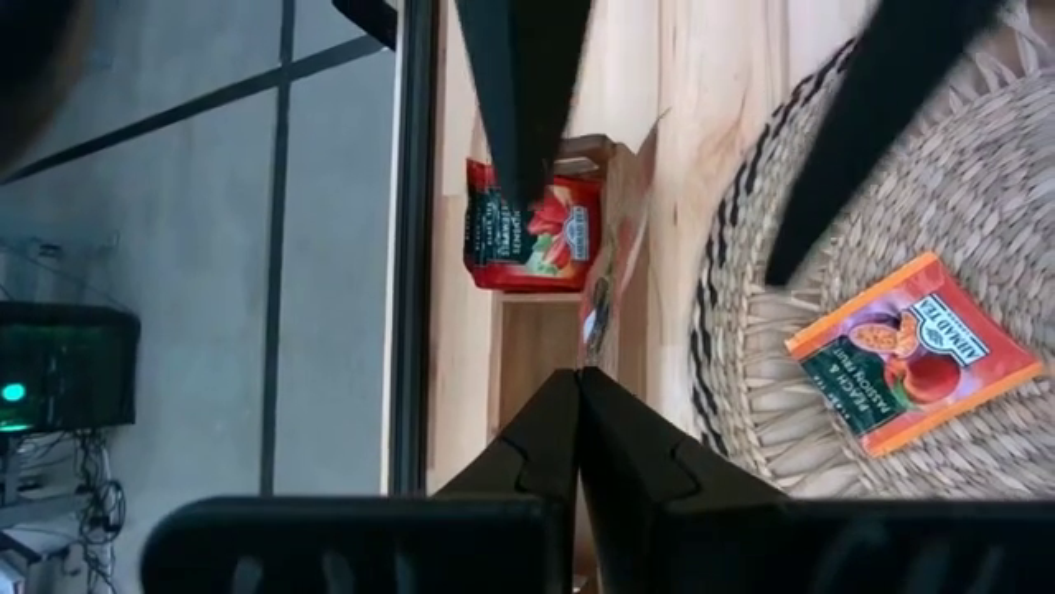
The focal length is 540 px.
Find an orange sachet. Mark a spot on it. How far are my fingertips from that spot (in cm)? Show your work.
Where the fingertips would meet: at (579, 397), depth ≈ 11.0 cm
Orange sachet: at (907, 357), depth ≈ 23.9 cm
Ahead = object depth − fingertip depth = 23.9 − 11.0 = 12.9 cm
Right of the fingertips ≈ 16.0 cm
Down from the fingertips ≈ 0.5 cm
Straight-line distance = √(ahead² + right² + down²) = √(12.9² + 16.0² + 0.5²) = 20.6 cm
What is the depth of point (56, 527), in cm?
244.3
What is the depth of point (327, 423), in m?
1.682
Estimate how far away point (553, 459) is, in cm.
6.8
